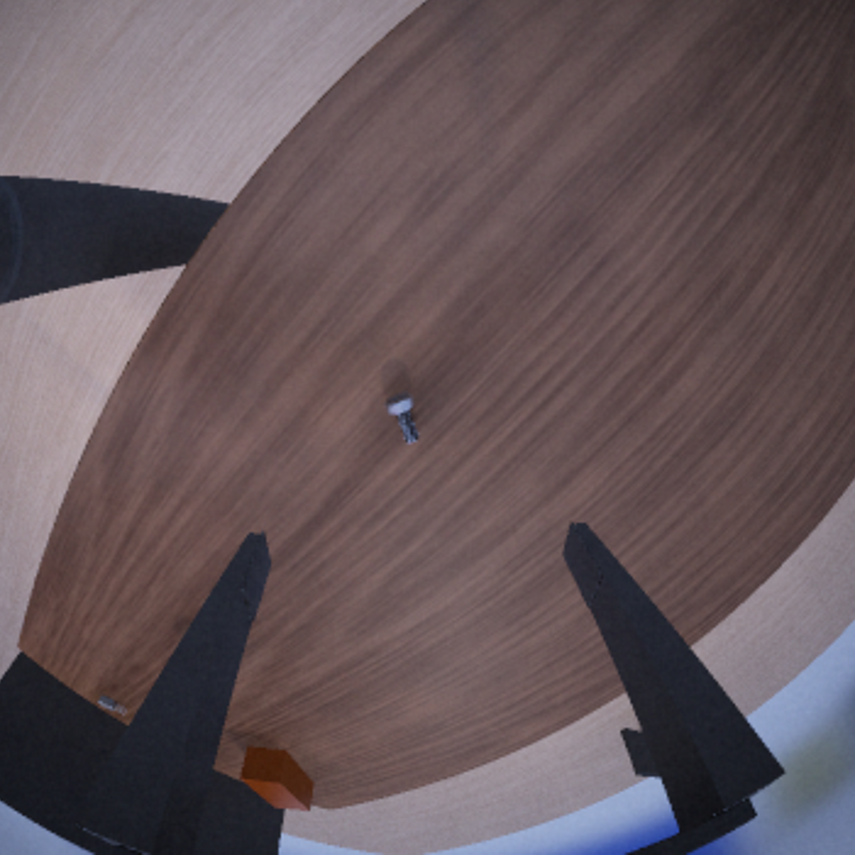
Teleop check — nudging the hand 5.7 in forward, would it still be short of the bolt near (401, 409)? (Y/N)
N
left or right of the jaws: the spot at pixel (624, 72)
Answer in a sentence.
The lateral correction needed for the spot at pixel (624, 72) is to the right.
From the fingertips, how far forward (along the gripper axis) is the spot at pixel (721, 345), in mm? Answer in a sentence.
The axial distance from the jaws to the spot at pixel (721, 345) is 100 mm.
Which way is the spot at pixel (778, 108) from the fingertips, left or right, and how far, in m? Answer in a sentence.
The TCP must translate sideways to align with the spot at pixel (778, 108), by 0.253 m to the right.
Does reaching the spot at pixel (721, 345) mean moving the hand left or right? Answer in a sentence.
Aligning the TCP with the spot at pixel (721, 345) requires a shift to the right.
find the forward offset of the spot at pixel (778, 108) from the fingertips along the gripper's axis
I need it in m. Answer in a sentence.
The axial distance from the jaws to the spot at pixel (778, 108) is 0.102 m.
